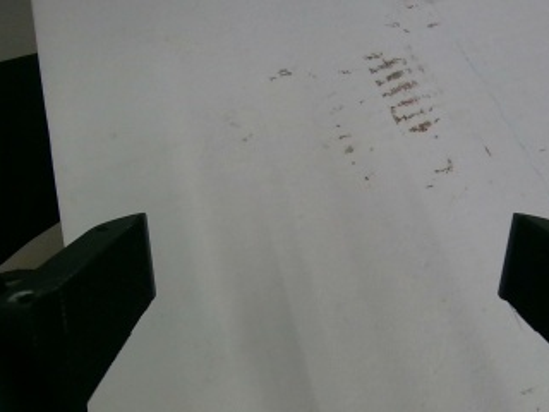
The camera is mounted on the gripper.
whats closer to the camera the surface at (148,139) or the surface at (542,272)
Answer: the surface at (542,272)
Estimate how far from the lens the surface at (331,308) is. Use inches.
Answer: approximately 8.3in
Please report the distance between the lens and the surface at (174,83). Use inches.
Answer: approximately 10.3in
